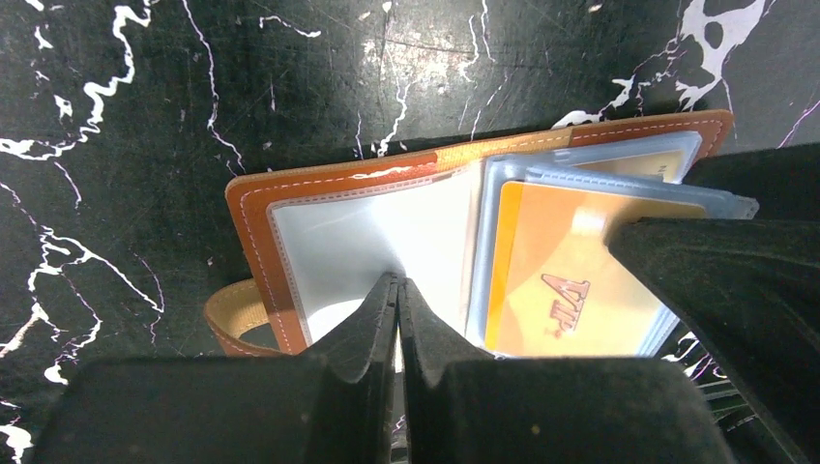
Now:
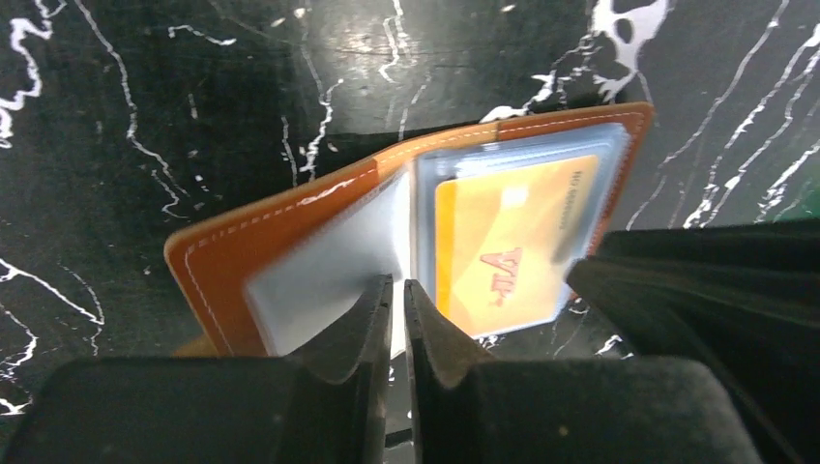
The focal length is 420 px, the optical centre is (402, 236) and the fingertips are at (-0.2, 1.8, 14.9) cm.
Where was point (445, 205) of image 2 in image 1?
[507, 209]
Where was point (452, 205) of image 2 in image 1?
[515, 210]
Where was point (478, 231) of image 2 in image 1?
[540, 244]
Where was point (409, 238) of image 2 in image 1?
[466, 241]
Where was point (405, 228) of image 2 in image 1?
[464, 232]
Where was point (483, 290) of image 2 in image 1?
[541, 315]
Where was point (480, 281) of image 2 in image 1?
[537, 304]
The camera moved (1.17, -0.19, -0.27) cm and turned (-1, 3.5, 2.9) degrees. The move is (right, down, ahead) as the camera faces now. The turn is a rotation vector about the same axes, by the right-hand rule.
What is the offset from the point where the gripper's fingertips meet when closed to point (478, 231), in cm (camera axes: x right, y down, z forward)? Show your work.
Match in image 1: (540, 244)
Lens distortion: small
Without the rotation = (540, 244) rotated by (1, -3.5, -2.9) degrees = (512, 230)
Parallax in x = 512 - 478 = 34 px
Pixels from centre = 512 - 402 = 110 px
Depth = (focal length · move right - pixels from centre · move ahead) / parallax = (420 · 1.17 - 110 · (-0.27)) / 34 = (491.4 - (-29.7)) / 34 = 521.1 / 34 = 15.3 cm
Right of the camera = (x - centre x) · depth / focal length = (478 - 402) · 15.3 / 420 = 2.8 cm
Down from the camera = (y - centre y) · depth / focal length = (231 - 236) · 15.3 / 420 = -0.2 cm
From the fingertips = (right, down, depth) - fingertips = (2.8, -0.2, 15.3) - (-0.2, 1.8, 14.9) = (3.0, -2.0, 0.4) cm
Between the fingers? no
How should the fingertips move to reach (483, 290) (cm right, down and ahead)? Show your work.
Match in image 1: (541, 315)
Lens distortion: small
Without the rotation = (541, 315) rotated by (1, -3.5, -2.9) degrees = (516, 300)
Parallax in x = 516 - 483 = 33 px
Pixels from centre = 516 - 402 = 114 px
Depth = (focal length · move right - pixels from centre · move ahead) / parallax = (420 · 1.17 - 114 · (-0.27)) / 33 = (491.4 - (-30.78)) / 33 = 522.18 / 33 = 15.8 cm
Right of the camera = (x - centre x) · depth / focal length = (483 - 402) · 15.8 / 420 = 3.0 cm
Down from the camera = (y - centre y) · depth / focal length = (290 - 236) · 15.8 / 420 = 2.0 cm
From the fingertips = (right, down, depth) - fingertips = (3.0, 2.0, 15.8) - (-0.2, 1.8, 14.9) = (3.2, 0.2, 0.9) cm
Between the fingers? maybe
